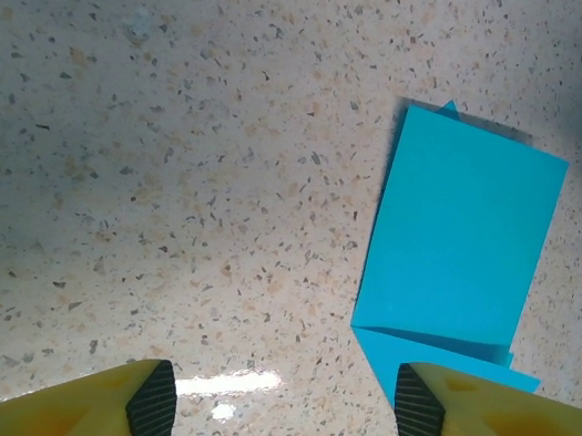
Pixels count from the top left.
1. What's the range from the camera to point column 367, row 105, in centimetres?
16.9 cm
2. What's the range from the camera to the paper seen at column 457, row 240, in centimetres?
19.4 cm
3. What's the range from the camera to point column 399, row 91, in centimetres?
17.7 cm
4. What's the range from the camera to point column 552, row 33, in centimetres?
22.5 cm
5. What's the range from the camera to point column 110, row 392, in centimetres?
7.2 cm
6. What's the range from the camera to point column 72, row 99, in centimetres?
11.7 cm
